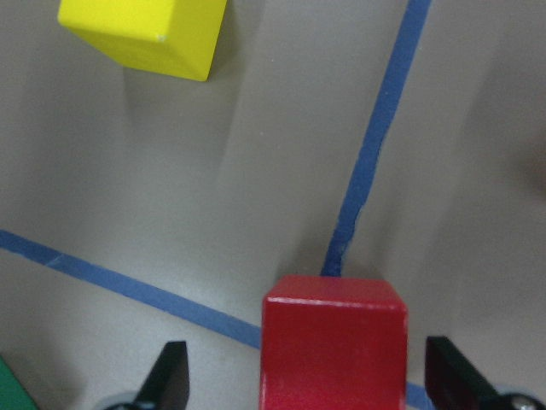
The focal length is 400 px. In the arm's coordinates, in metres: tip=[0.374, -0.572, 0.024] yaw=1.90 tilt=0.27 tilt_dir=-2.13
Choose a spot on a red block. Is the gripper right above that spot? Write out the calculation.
Red block: at (334, 332)
Spot straight below the gripper: (303, 348)
Gap right in the picture: about 0.014 m
Gap up in the picture: about 0.012 m
Picture right, in the arm's axes = (cos(yaw), sin(yaw)) = (cos(1.90), sin(1.90)) = (-0.323, 0.946)
Picture up, in the arm's axes = (-sin(yaw), cos(yaw)) = (-0.946, -0.323)
Move = gap right * picture right + gap up * picture up = 0.014 * (-0.323, 0.946) + 0.012 * (-0.946, -0.323) = (-0.016, 0.009) m
Goal = tip + move = (0.374, -0.572) + (-0.016, 0.009) = (0.358, -0.563) m
Distance to move = sqrt((-0.016)^2 + 0.009^2) = 0.018 m
Lined up (within 0.02 m)? 0.018 < 0.02, so yes
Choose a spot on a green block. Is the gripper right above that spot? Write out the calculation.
Green block: at (14, 397)
Spot straight below the gripper: (303, 348)
Gap right in the picture: about -0.153 m
Gap up in the picture: about -0.033 m
Picture right, in the arm's axes = (cos(yaw), sin(yaw)) = (cos(1.90), sin(1.90)) = (-0.323, 0.946)
Picture up, in the arm's axes = (-sin(yaw), cos(yaw)) = (-0.946, -0.323)
Move = gap right * picture right + gap up * picture up = -0.153 * (-0.323, 0.946) + (-0.033) * (-0.946, -0.323) = (0.081, -0.134) m
Goal = tip + move = (0.374, -0.572) + (0.081, -0.134) = (0.455, -0.706) m
Distance to move = sqrt(0.081^2 + (-0.134)^2) = 0.157 m
Lined up (within 0.02 m)? 0.157 >= 0.02, so no
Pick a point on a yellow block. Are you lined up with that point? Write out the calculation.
Yellow block: at (167, 38)
Spot straight below the gripper: (303, 348)
Gap right in the picture: about -0.045 m
Gap up in the picture: about 0.121 m
Picture right, in the arm's axes = (cos(yaw), sin(yaw)) = (cos(1.90), sin(1.90)) = (-0.323, 0.946)
Picture up, in the arm's axes = (-sin(yaw), cos(yaw)) = (-0.946, -0.323)
Move = gap right * picture right + gap up * picture up = -0.045 * (-0.323, 0.946) + 0.121 * (-0.946, -0.323) = (-0.100, -0.082) m
Goal = tip + move = (0.374, -0.572) + (-0.100, -0.082) = (0.274, -0.654) m
Distance to move = sqrt((-0.100)^2 + (-0.082)^2) = 0.129 m
Lined up (within 0.02 m)? 0.129 >= 0.02, so no
